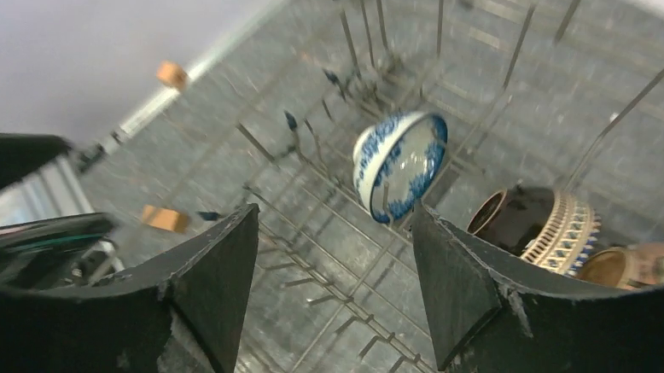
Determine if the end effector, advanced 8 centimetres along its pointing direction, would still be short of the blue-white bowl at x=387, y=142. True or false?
true

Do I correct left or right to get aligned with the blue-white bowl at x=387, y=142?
right

